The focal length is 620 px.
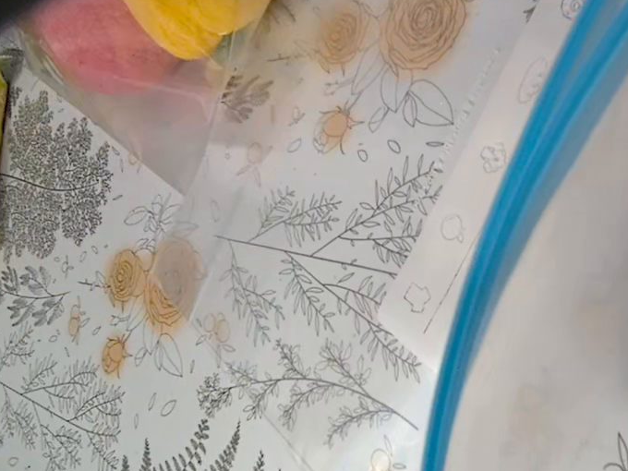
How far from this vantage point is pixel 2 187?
0.47m

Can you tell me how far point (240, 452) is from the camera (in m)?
0.27

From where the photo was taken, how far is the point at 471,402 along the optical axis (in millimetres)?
200

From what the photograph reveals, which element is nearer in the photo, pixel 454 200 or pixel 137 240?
pixel 454 200

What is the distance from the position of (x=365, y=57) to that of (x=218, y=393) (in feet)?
0.50

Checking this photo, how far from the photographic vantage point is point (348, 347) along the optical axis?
0.786 feet

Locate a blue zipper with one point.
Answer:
[490,244]

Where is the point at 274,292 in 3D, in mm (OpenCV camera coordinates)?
(-14, 23, 272)

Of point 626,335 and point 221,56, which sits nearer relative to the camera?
point 626,335

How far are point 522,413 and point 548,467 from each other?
1.7cm

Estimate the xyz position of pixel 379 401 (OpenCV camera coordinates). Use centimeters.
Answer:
(2.6, 5.7, 22.6)

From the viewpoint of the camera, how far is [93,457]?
1.133ft

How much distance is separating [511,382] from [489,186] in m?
0.06

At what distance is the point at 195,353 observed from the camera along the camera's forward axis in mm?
302

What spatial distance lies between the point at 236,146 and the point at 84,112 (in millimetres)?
148

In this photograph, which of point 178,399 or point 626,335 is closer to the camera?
point 626,335

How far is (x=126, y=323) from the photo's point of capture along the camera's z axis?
0.34 meters

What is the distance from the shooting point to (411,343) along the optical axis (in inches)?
8.68
